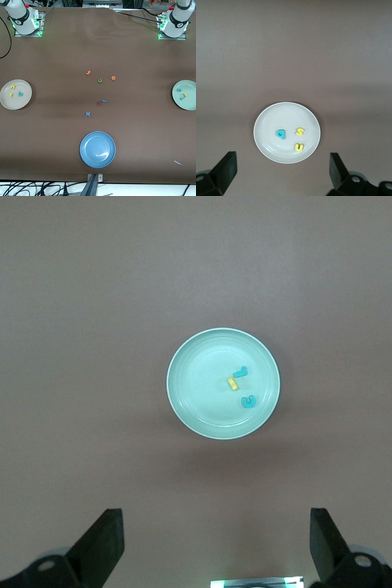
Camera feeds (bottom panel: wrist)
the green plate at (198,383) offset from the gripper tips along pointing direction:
415 mm.
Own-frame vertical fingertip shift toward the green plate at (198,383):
Up.
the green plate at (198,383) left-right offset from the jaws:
61 mm left.
